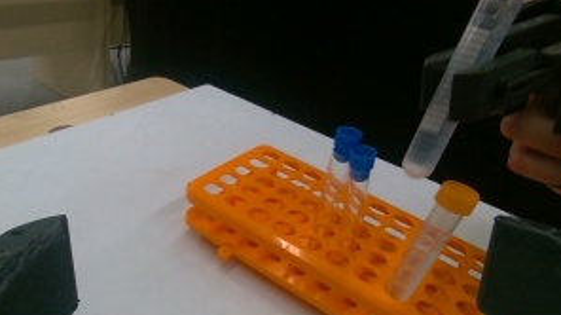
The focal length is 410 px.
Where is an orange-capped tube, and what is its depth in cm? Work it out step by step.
Location: (431, 240)
Edge pixels: (388, 293), (465, 186)
Size in pixels = sqrt((465 - 388)**2 + (293 - 186)**2) = 132 px
Actual size ~ 8.4 cm
Distance = focal length * actual size / size in pixels = 410 * 8.4 / 132 = 26.1 cm
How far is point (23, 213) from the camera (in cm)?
34.5
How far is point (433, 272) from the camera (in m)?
0.302
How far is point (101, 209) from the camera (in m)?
0.365
